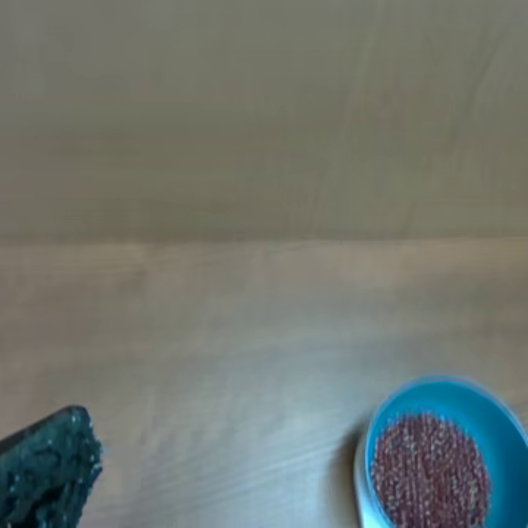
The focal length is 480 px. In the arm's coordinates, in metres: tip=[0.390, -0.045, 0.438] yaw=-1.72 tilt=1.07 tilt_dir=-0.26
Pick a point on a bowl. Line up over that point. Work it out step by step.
Bowl: pixel (448, 396)
Spot straight below the gripper: below the picture
Gap right in the picture ≈ 0.206 m
Gap up in the picture ≈ 0.147 m
Picture right, in the arm's axes = (cos(yaw), sin(yaw)) = (cos(-1.72), sin(-1.72)) = (-0.149, -0.989)
Picture up, in the arm's axes = (-sin(yaw), cos(yaw)) = (0.989, -0.149)
Move = gap right × picture right + gap up × picture up = 0.206 × (-0.149, -0.989) + 0.147 × (0.989, -0.149) = (0.115, -0.226) m
New position = tip + move = (0.390, -0.045) + (0.115, -0.226) = (0.505, -0.271) m
Distance to move = √(0.115² + (-0.226)²) = 0.254 m
Lined up before moving (within 0.02 m)? 0.254 ≥ 0.02, so no
